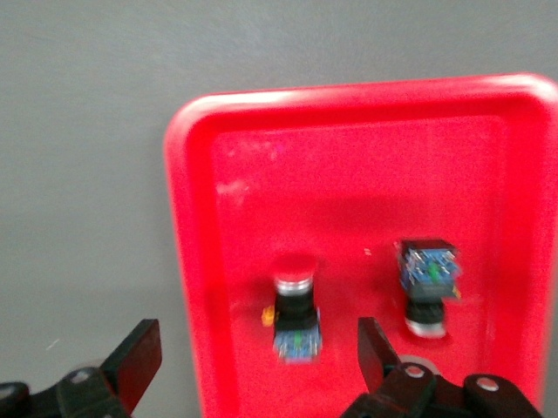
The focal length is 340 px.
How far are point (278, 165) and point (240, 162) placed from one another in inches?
1.11

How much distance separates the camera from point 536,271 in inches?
9.47

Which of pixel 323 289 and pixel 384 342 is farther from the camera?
pixel 323 289

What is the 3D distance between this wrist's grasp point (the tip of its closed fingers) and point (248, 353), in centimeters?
13.4

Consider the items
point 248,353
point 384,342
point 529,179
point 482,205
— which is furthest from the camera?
point 248,353

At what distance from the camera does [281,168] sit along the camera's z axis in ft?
0.818

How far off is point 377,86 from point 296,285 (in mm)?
143

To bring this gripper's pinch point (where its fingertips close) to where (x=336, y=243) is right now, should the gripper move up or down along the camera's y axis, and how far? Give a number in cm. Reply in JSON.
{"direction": "up", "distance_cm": 3.8}

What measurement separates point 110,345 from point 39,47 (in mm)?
235

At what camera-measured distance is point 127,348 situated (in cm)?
12.3

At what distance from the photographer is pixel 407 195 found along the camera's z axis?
25.3 cm

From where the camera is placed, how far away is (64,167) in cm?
25.2

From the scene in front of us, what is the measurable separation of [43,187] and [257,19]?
202 millimetres

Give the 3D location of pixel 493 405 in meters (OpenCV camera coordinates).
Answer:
(0.056, 0.051, 0.088)

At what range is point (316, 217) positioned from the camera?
258 millimetres

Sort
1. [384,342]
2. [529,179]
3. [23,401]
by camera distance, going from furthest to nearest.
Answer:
1. [529,179]
2. [384,342]
3. [23,401]

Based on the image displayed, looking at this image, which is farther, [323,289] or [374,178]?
[323,289]

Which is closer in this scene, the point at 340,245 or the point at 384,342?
the point at 384,342

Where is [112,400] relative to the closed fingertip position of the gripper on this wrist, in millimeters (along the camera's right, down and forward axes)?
(-34, -13, -77)

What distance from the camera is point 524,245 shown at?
0.244 meters

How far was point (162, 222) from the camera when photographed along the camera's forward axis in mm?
261

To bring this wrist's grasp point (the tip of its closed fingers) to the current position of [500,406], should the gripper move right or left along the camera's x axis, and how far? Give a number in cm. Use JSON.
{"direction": "right", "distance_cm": 6.8}

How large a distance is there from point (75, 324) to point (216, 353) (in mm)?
125

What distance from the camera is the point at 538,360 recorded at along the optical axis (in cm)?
25.6

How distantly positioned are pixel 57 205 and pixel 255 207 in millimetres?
154

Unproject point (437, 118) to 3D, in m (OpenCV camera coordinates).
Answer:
(0.111, -0.067, 0.239)

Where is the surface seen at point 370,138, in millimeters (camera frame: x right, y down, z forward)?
(64, -54, 244)
